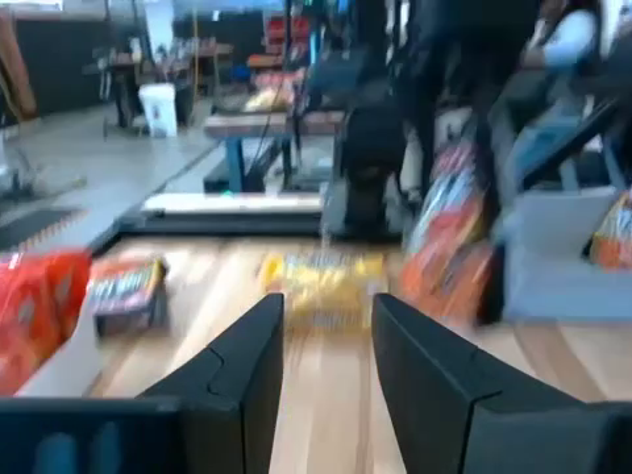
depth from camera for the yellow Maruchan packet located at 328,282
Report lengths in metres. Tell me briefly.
Maybe 0.440 metres.
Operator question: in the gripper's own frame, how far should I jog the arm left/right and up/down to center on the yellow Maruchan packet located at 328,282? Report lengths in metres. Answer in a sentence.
Shift 0.023 metres right and 0.136 metres down.
